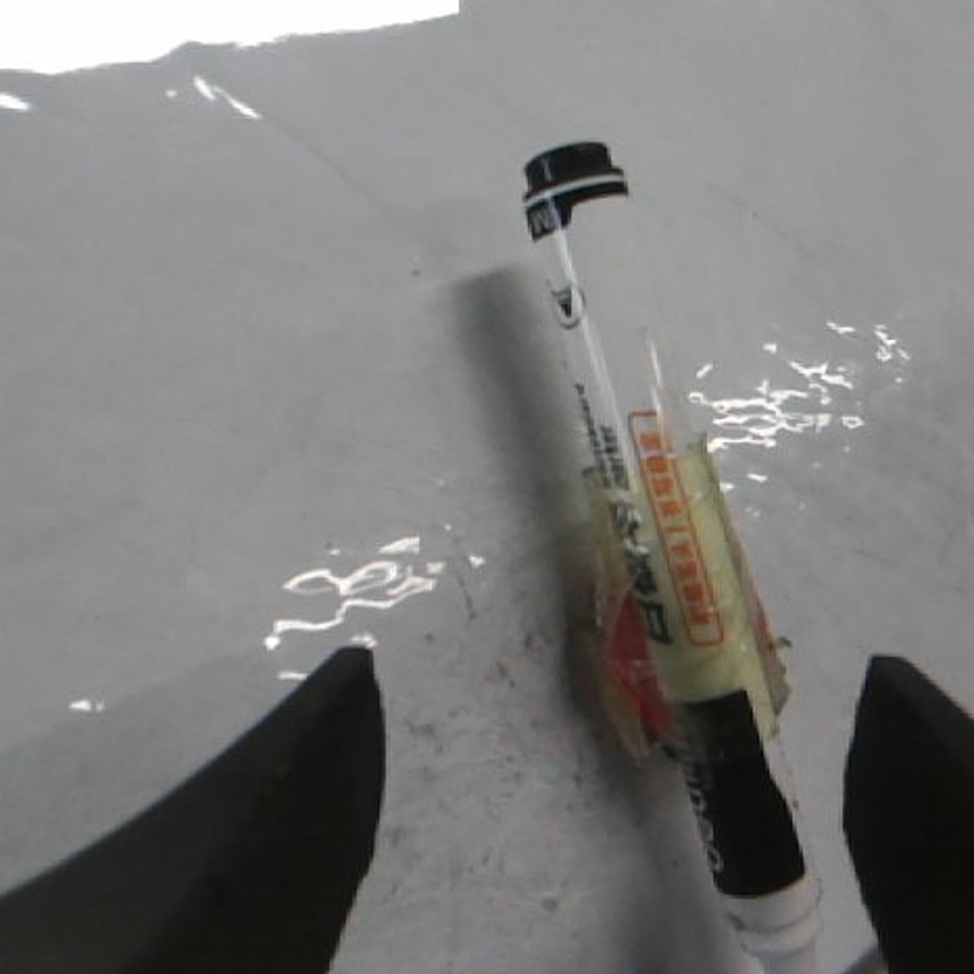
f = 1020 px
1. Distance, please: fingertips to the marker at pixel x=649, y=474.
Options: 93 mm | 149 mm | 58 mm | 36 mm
36 mm
